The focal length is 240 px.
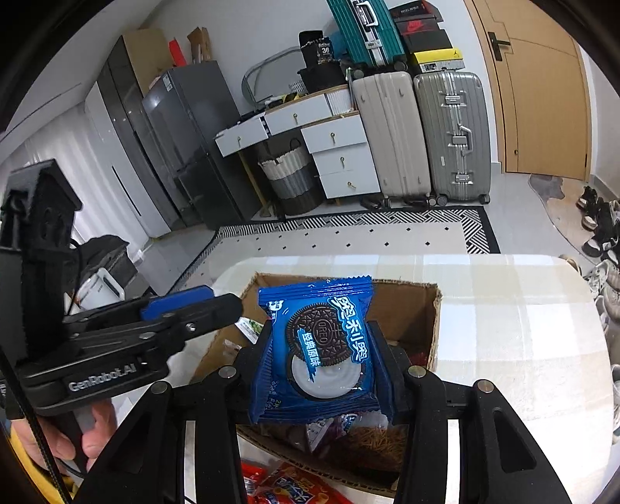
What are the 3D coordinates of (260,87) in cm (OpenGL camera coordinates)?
(-57.2, 173.2, -172.2)

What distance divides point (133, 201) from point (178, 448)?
3.68 metres

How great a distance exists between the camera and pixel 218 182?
1.95 m

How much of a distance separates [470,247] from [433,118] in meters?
0.79

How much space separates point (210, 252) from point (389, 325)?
2.13 metres

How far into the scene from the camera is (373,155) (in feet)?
4.75

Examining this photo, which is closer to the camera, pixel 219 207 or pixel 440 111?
pixel 440 111

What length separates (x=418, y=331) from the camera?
225 millimetres

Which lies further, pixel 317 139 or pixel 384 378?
pixel 317 139

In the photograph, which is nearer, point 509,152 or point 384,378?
point 384,378

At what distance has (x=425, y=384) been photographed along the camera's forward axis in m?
0.06

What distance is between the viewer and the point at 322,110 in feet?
4.38

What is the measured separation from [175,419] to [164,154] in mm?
2744

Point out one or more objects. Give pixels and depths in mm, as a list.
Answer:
- blue Oreo packet [321,349]: 98 mm

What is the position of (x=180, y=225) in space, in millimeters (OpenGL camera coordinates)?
(-1817, 575, -2675)

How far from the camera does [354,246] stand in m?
1.43

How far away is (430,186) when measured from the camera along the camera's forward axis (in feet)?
4.75

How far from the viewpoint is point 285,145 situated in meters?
1.77
